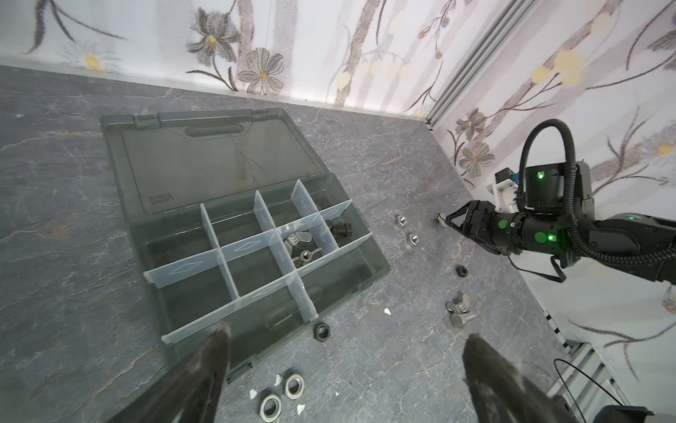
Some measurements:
What's the sideways correction so the jaws line up with the black nut located at (322, 331)? Answer in m.
Answer:
Left 0.030 meters.
Distance the end effector must still advance to come level with the black nut located at (322, 331)? Answer in m.
Answer:
0.168 meters.
